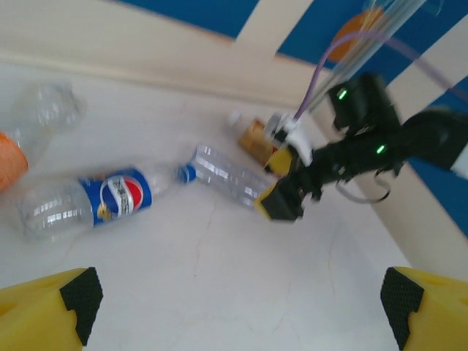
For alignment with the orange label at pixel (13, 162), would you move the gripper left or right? Left
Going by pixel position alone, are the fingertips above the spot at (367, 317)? Yes
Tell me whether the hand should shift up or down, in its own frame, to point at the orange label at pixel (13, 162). Down
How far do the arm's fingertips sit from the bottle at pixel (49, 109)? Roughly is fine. 15 in
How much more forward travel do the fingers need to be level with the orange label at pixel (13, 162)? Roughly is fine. 8 in
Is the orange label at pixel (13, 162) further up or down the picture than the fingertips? Up
